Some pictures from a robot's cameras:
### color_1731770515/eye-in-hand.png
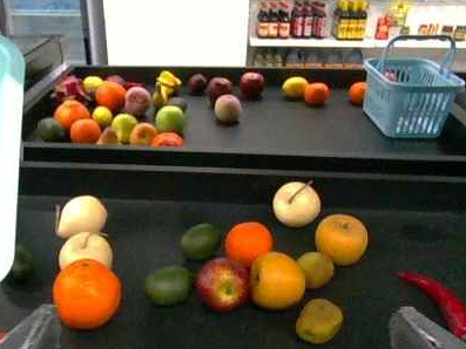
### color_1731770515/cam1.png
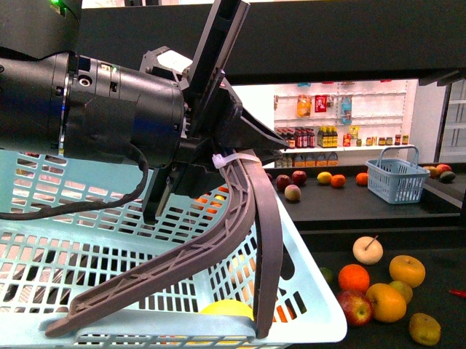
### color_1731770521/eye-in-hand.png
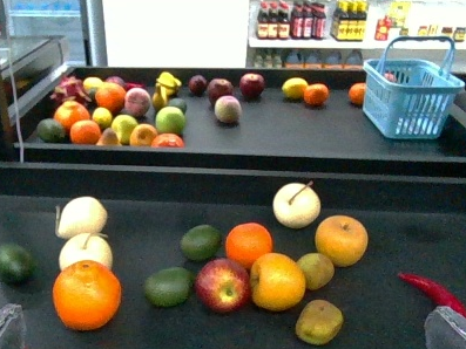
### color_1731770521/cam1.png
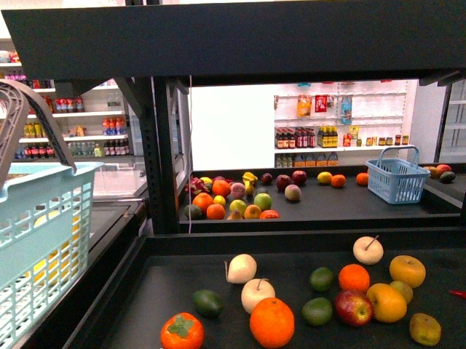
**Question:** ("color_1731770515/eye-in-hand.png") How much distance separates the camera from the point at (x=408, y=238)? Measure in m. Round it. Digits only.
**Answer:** 0.92

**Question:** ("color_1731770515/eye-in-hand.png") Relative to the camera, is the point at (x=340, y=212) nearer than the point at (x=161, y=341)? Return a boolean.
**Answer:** false

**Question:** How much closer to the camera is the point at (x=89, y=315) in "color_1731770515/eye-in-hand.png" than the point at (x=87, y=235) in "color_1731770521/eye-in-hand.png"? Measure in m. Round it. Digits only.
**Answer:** 0.13

